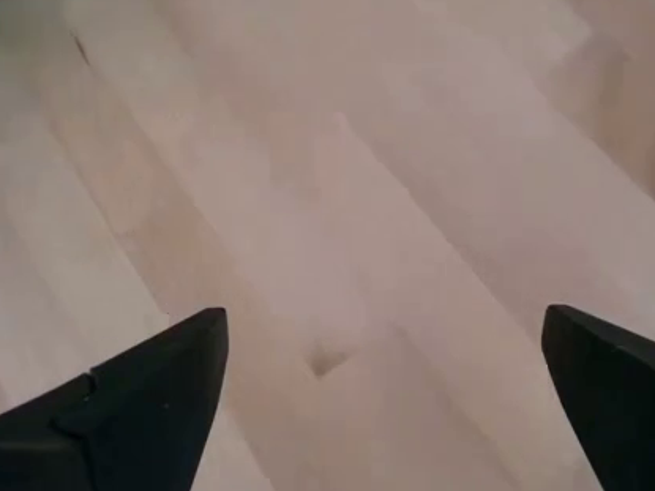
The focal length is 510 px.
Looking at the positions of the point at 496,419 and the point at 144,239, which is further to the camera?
the point at 144,239

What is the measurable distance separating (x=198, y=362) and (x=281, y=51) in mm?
254

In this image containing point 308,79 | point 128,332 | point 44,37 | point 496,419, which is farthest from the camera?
point 44,37

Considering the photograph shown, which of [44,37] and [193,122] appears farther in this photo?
[44,37]

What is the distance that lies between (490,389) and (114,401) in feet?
0.693

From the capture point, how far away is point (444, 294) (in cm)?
25.7

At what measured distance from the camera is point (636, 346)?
0.083 metres

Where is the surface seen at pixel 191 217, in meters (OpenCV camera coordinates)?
(-0.075, -0.016, 0.288)

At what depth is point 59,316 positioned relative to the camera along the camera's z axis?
28.5 centimetres

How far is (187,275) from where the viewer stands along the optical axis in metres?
0.280

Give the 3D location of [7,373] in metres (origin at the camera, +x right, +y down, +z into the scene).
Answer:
(-0.174, 0.069, 0.282)

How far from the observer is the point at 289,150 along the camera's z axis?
0.946 feet

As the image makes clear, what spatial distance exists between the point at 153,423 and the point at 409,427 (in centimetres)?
19.1

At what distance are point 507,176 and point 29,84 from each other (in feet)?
0.971

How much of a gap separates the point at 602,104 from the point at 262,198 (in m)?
0.190

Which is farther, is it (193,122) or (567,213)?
(193,122)

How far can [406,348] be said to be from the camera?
25.4 cm

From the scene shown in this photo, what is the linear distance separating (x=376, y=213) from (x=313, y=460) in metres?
0.127

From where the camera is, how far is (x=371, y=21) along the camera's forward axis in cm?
30.1

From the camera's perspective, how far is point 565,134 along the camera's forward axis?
267 mm

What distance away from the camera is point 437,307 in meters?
0.256

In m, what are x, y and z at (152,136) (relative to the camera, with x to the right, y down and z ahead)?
(-0.103, -0.064, 0.304)

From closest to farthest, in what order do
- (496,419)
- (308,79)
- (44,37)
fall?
(496,419), (308,79), (44,37)
